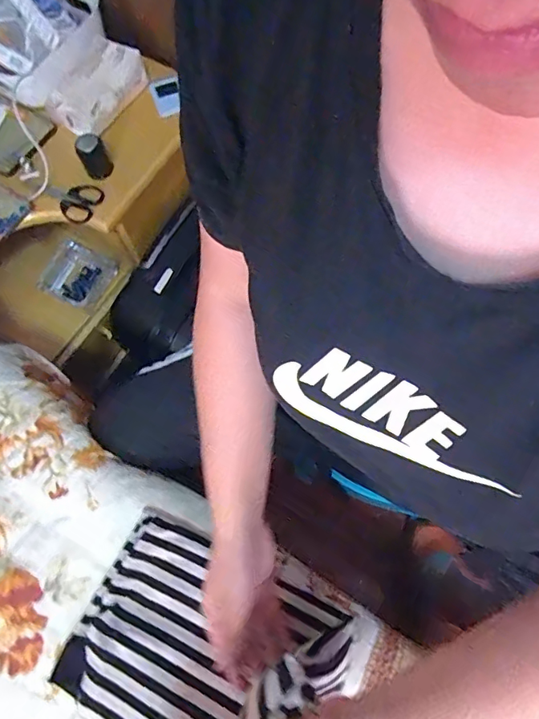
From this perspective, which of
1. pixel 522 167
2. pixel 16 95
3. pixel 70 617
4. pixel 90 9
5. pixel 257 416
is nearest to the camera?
pixel 522 167

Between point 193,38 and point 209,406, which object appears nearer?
point 193,38

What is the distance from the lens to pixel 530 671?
270 millimetres

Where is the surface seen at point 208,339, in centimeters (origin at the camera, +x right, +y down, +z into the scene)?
(-5.4, -1.8, 42.6)

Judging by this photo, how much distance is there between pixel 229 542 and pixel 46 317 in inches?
24.89

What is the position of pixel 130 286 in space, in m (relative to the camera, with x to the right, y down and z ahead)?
(-0.219, -0.114, 0.768)

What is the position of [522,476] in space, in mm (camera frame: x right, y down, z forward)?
(122, 56, 236)

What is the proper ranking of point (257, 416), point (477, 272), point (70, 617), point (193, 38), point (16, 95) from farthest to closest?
1. point (16, 95)
2. point (70, 617)
3. point (257, 416)
4. point (193, 38)
5. point (477, 272)

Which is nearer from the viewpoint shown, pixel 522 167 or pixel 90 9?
pixel 522 167

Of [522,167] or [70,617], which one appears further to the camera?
[70,617]

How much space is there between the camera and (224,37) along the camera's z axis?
0.759ft

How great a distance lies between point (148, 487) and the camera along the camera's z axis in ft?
1.80

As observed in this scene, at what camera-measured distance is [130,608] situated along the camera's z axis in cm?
48.5

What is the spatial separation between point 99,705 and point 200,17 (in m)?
0.55

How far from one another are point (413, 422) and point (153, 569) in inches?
13.76

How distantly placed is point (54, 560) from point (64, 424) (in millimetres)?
148

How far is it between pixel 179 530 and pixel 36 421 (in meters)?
0.22

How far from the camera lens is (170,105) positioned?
2.619 ft

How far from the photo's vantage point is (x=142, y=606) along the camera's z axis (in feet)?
1.59

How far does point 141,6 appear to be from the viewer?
0.79 meters

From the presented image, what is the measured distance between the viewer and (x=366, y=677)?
0.47m

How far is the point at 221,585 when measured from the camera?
41.6 centimetres

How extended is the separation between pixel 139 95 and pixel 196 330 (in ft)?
1.75
